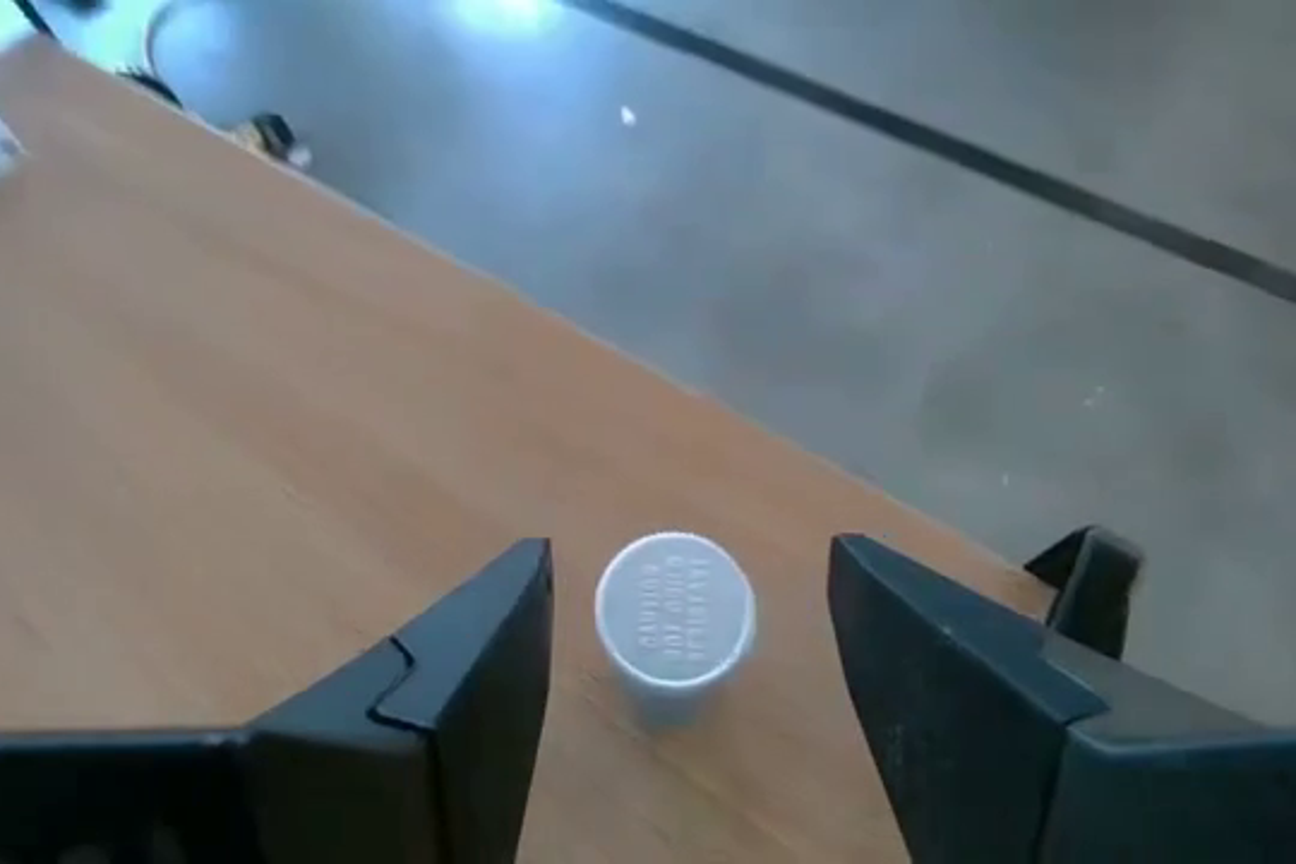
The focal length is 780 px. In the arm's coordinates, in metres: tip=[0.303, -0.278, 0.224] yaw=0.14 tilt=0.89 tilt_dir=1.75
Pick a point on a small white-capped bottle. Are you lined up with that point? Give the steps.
Small white-capped bottle: at (675, 610)
Where the gripper would land if it went straight down: (698, 615)
Error right in the image ≈ -0.003 m
Error up in the image ≈ 0.000 m
Image right, in the arm's axes = (cos(yaw), sin(yaw)) = (cos(0.14), sin(0.14)) = (0.990, 0.140)
Image up, in the arm's axes = (-sin(yaw), cos(yaw)) = (-0.140, 0.990)
Move = error right × image right + error up × image up = -0.003 × (0.990, 0.140) + 0.000 × (-0.140, 0.990) = (-0.003, 0.000) m
Goal = tip + move = (0.303, -0.278) + (-0.003, 0.000) = (0.300, -0.278) m
Distance to move = √((-0.003)² + 0.000²) = 0.003 m
Lined up (within 0.02 m)? 0.003 < 0.02, so yes
